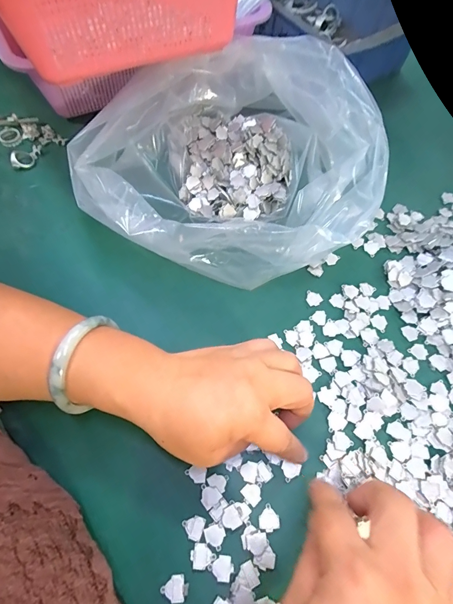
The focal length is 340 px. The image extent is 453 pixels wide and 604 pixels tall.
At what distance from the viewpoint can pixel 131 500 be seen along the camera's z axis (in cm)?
24.1

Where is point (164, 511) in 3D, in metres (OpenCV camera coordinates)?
(-0.043, 0.146, 0.239)

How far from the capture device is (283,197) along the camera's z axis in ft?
1.118

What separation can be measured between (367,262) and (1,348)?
0.319 meters

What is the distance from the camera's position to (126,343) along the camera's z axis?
9.26 inches

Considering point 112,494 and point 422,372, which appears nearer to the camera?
point 112,494

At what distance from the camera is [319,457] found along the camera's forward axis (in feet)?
0.851

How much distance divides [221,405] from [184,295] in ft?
0.466

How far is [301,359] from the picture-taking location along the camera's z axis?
0.291 m

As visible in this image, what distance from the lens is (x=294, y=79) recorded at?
1.127ft

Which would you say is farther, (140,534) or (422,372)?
(422,372)

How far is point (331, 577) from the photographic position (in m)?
0.164

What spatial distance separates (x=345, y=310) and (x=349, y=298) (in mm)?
13

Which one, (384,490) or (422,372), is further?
(422,372)

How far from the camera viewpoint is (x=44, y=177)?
37.1 cm

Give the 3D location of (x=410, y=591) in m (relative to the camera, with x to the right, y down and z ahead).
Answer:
(0.085, 0.134, 0.159)

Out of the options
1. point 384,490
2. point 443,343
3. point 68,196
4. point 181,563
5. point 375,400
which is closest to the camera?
point 384,490

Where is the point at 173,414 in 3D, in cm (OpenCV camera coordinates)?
(-3.2, 6.8, 20.7)

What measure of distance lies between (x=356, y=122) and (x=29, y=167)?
340mm

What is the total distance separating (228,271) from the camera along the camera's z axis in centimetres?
30.1

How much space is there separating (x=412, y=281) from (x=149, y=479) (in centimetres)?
28.8

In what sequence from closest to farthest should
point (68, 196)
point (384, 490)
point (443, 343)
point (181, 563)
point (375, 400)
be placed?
point (384, 490), point (181, 563), point (375, 400), point (443, 343), point (68, 196)

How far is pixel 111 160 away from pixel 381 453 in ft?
1.112
